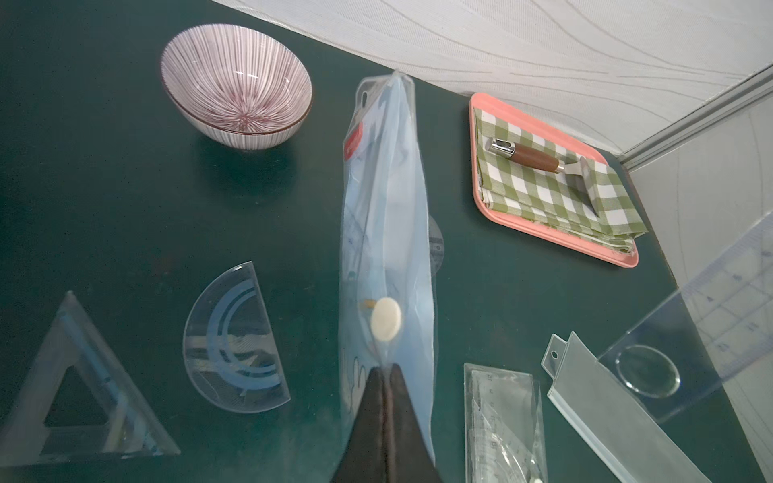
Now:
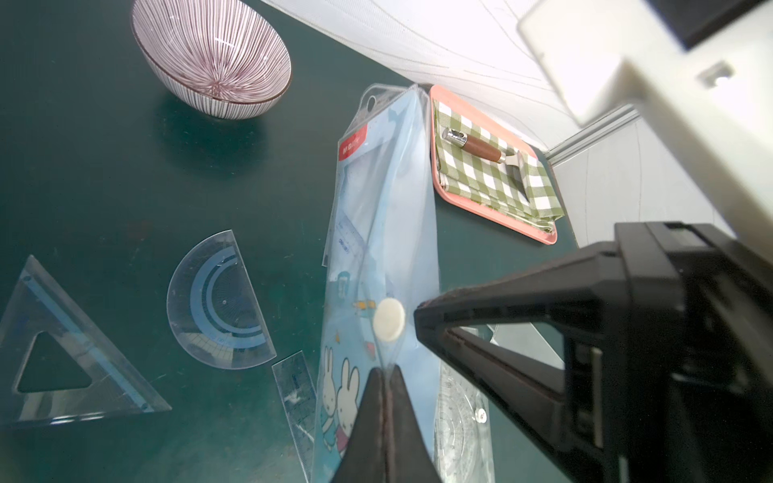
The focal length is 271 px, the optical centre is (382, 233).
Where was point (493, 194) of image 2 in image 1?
[550, 210]
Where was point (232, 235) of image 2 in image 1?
[252, 266]
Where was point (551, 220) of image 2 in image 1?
[629, 238]
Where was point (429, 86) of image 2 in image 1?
[470, 94]
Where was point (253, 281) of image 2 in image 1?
[271, 316]
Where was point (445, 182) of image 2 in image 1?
[488, 199]
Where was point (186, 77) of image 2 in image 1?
[216, 113]
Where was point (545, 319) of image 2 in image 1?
moved
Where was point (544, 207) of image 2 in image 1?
[620, 222]
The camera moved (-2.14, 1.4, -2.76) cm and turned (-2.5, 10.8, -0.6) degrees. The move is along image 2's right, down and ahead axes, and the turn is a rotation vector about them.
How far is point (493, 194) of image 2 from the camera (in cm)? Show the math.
Match in image 1: (550, 210)
Lens distortion: small
Without the rotation = (550, 210) rotated by (2.5, -10.8, 0.6) degrees = (487, 202)
Shift in y = 202 - 194 = 8 px, too small to triangulate
Estimated depth: about 44.9 cm
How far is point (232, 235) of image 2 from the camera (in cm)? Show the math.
Match in image 1: (252, 266)
Lens distortion: small
Without the rotation = (252, 266) rotated by (2.5, -10.8, 0.6) degrees = (182, 255)
Shift in x = 182 - 232 = -50 px
Pixels from centre = 182 - 382 = -200 px
Depth = (focal length * move right - pixels from centre * move ahead) / shift = (271 * (-2.14) - (-200) * (-2.76)) / (-50) = (-579.94 - 552) / (-50) = -1131.94 / (-50) = 22.6 cm
